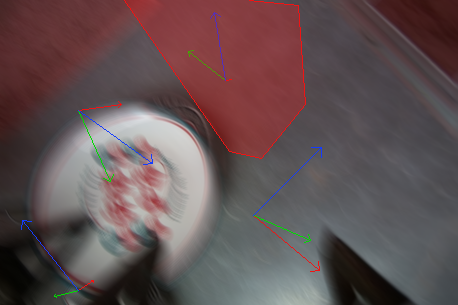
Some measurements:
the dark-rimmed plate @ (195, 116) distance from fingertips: 20.6 cm
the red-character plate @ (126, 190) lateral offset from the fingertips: 14.2 cm to the left
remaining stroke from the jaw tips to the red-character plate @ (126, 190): 11.1 cm
